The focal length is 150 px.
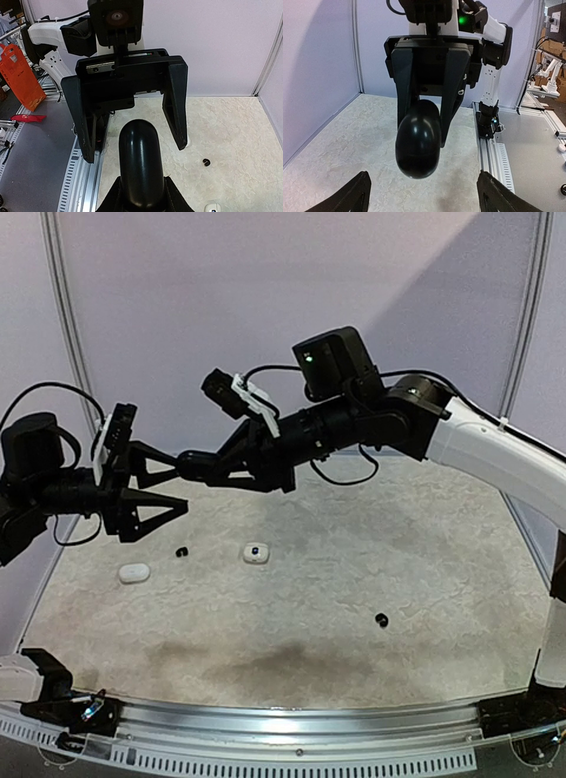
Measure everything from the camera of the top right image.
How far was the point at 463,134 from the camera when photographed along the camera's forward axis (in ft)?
2.074

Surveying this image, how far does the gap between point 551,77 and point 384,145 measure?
4.759 feet

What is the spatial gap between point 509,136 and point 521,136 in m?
0.072

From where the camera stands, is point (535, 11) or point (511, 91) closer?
point (535, 11)

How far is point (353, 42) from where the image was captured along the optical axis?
810 mm

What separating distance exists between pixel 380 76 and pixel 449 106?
0.869 m

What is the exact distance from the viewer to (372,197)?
37.2 cm

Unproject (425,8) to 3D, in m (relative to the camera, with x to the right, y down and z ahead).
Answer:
(0.002, -0.071, 0.097)

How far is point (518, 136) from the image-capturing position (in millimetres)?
610

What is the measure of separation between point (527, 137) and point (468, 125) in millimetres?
314

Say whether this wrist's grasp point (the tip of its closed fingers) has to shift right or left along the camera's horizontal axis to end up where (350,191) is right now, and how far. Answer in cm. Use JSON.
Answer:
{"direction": "left", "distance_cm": 4.2}

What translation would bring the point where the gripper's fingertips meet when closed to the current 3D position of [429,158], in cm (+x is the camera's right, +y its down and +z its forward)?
(0.3, -2.5, -2.0)

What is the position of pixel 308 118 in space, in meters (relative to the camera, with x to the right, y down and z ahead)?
(-0.530, 0.071, 0.554)

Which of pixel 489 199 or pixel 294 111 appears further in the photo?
pixel 294 111

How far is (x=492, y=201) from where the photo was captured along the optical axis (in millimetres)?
73

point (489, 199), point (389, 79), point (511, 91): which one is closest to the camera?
point (489, 199)

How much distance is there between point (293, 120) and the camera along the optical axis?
466mm

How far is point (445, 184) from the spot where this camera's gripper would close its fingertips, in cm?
39.3

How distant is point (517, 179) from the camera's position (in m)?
0.416

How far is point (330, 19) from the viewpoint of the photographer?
576 mm

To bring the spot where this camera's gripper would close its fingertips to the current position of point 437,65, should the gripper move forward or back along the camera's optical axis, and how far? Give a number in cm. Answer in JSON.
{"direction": "forward", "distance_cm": 5.9}

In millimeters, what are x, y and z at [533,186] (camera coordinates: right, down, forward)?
(389, 294, 376)

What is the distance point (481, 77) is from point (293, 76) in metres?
0.923

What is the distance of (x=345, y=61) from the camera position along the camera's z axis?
2.531ft

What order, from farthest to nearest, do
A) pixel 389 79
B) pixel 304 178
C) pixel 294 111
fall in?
pixel 389 79, pixel 294 111, pixel 304 178

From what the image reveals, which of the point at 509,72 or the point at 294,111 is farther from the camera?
the point at 509,72

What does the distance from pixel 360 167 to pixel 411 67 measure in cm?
46.9
